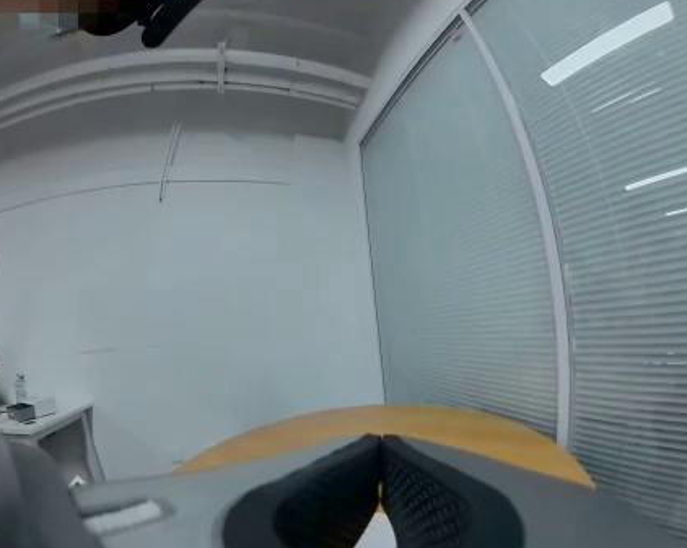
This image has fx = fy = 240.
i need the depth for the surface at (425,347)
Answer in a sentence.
The surface at (425,347) lies at roughly 1.050 m from the camera.
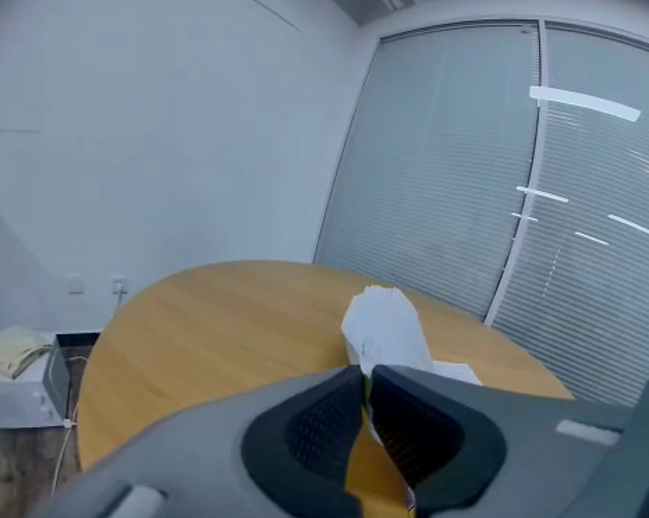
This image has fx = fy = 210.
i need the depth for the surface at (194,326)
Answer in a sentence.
The surface at (194,326) lies at roughly 0.309 m from the camera.
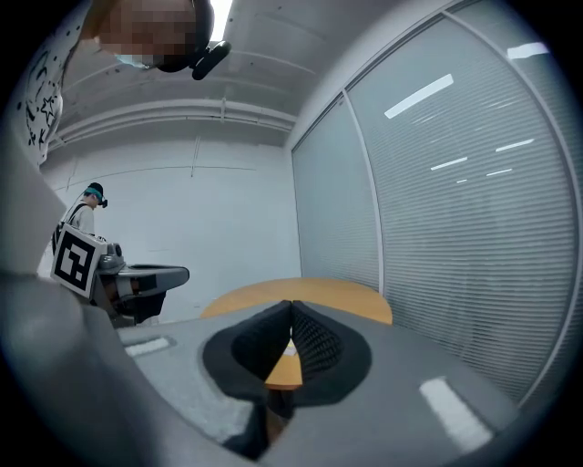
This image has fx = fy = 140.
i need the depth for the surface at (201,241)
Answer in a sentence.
The surface at (201,241) lies at roughly 1.464 m from the camera.
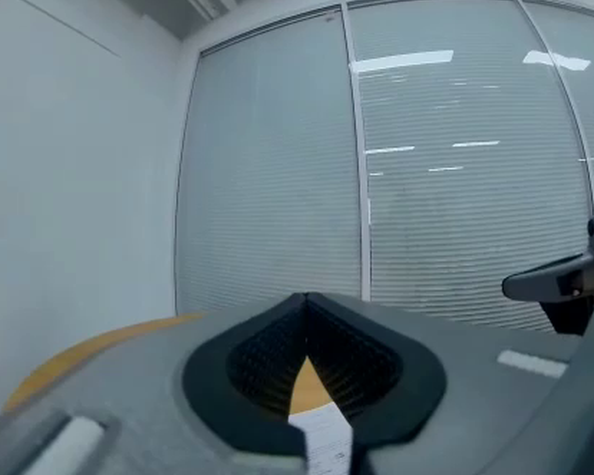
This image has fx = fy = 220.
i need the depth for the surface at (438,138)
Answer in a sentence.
The surface at (438,138) lies at roughly 0.731 m from the camera.
